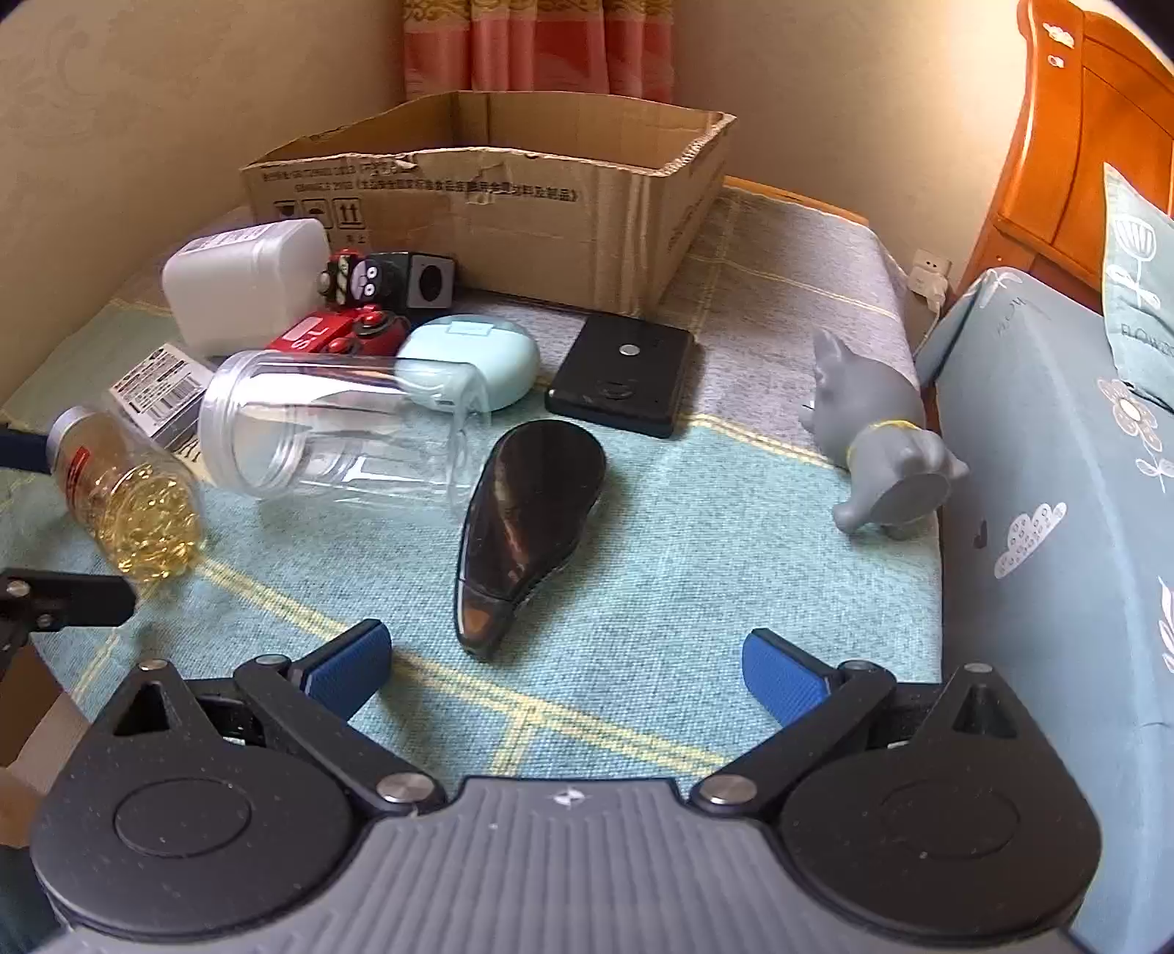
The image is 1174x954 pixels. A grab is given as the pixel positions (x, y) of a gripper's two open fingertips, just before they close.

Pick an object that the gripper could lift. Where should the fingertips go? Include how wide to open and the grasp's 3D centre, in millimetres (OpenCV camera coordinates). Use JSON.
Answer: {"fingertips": [[820, 490], [954, 510]], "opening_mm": 60, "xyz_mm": [114, -1, 170]}

